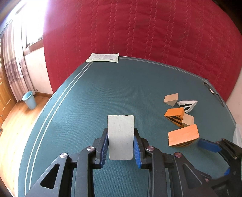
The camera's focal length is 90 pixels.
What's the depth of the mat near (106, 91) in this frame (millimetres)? Close to 234 millimetres.
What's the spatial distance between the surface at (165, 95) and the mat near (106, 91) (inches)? About 6.4 inches.
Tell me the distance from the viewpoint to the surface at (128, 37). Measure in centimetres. That's 38.3 centimetres.
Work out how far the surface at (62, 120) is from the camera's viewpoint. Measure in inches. Somewhere near 6.4 inches.
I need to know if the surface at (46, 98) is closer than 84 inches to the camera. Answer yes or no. yes
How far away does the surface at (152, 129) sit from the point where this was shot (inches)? Estimated at 6.6 inches.
